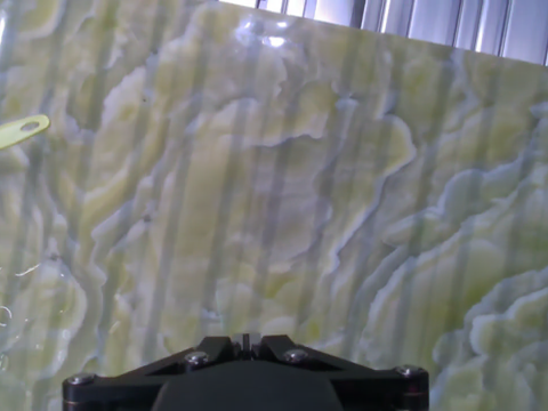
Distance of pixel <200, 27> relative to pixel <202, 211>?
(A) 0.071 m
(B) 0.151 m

(B)

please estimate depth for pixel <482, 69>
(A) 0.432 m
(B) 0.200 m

(A)

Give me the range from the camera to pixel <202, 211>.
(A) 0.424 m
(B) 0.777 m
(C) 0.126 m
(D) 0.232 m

(A)

